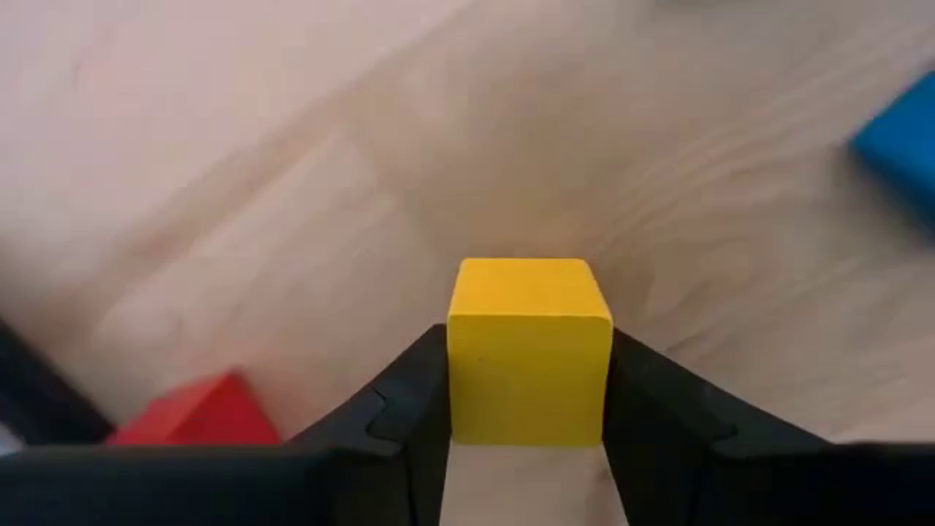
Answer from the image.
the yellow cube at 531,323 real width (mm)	29
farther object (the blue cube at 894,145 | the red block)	red block
